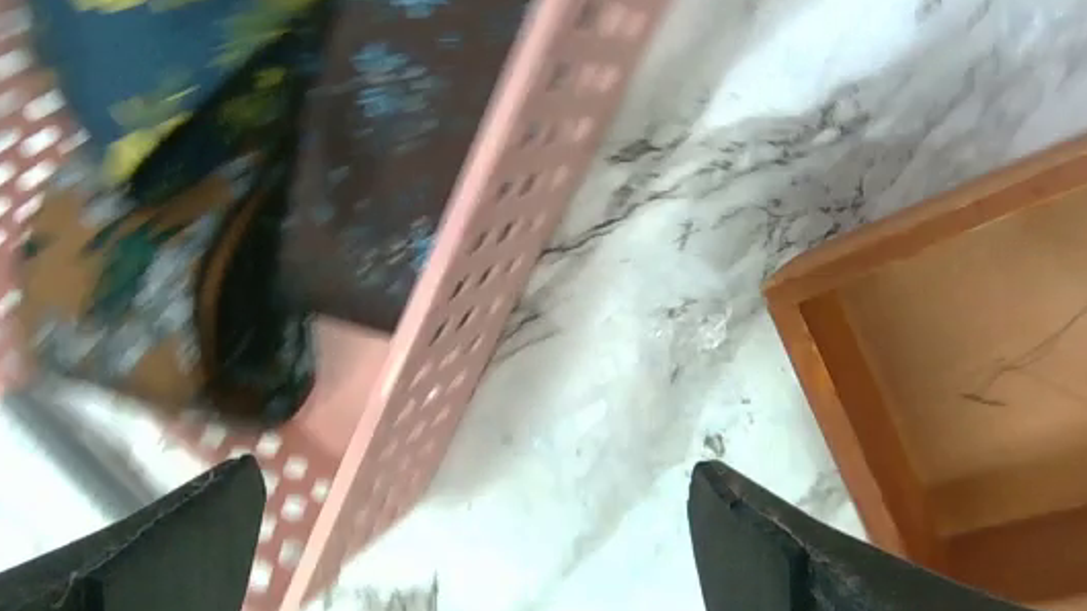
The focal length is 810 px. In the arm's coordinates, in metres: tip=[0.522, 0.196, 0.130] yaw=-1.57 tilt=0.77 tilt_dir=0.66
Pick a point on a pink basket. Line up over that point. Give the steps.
Pink basket: pixel (548, 85)
Going straight down, the gripper lands at: (677, 347)
Offset right in the image ~ -0.010 m
Offset up in the image ~ 0.073 m
Image right, in the arm's axes = (cos(yaw), sin(yaw)) = (cos(-1.57), sin(-1.57)) = (0.001, -1.000)
Image up, in the arm's axes = (-sin(yaw), cos(yaw)) = (1.000, 0.001)
Move = offset right * image right + offset up * image up = -0.010 * (0.001, -1.000) + 0.073 * (1.000, 0.001) = (0.073, 0.010) m
Goal = tip + move = (0.522, 0.196) + (0.073, 0.010) = (0.595, 0.206) m
Distance to move = sqrt(0.073**2 + 0.010**2) = 0.074 m
Lined up already (within 0.02 m)? 0.074 >= 0.02, so no
